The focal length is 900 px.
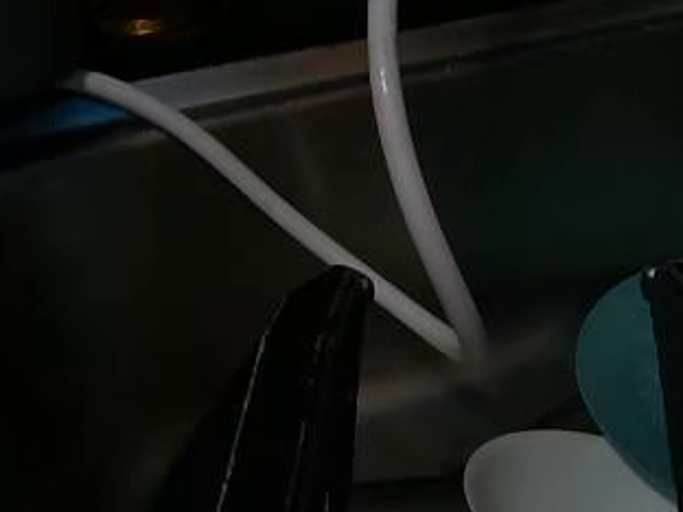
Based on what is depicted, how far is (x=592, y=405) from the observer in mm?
450

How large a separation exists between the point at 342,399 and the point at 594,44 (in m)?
0.400

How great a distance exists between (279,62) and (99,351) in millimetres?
154

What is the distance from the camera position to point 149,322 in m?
0.425

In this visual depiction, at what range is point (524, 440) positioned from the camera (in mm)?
422

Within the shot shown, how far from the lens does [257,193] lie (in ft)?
1.347

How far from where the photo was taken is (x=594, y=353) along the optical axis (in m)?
0.482

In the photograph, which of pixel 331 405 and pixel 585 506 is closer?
pixel 331 405

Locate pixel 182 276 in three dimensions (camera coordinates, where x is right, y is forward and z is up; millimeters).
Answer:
(-73, 426, -9)

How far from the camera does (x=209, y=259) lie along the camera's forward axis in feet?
1.407

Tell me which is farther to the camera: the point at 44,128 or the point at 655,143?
the point at 655,143

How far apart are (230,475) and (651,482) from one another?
0.390 meters

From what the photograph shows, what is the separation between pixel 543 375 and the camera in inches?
19.65

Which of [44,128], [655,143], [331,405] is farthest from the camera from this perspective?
[655,143]

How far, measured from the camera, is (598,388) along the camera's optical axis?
0.463 metres

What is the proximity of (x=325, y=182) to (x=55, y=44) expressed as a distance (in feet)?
0.440

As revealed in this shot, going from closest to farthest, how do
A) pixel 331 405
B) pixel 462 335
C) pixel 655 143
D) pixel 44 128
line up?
1. pixel 331 405
2. pixel 462 335
3. pixel 44 128
4. pixel 655 143

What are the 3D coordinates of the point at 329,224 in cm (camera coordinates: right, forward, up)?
(-0.6, 44.6, 1.6)

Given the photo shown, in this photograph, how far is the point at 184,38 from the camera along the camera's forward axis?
42.2 centimetres

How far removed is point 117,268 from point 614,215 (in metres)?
0.271

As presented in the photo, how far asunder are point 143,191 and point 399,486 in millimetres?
188

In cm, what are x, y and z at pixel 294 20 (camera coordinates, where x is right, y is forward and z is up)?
(-2.3, 43.6, 11.5)
